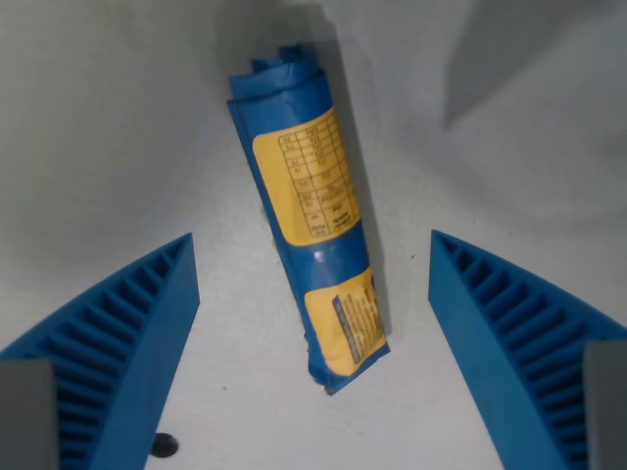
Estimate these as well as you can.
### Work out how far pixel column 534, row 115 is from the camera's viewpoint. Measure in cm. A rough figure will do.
25

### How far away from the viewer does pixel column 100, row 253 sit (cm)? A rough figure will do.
27

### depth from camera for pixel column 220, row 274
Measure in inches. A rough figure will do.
11

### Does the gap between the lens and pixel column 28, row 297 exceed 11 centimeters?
yep

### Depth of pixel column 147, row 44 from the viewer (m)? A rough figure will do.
0.23

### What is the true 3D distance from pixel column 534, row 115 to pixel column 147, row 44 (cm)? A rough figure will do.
16

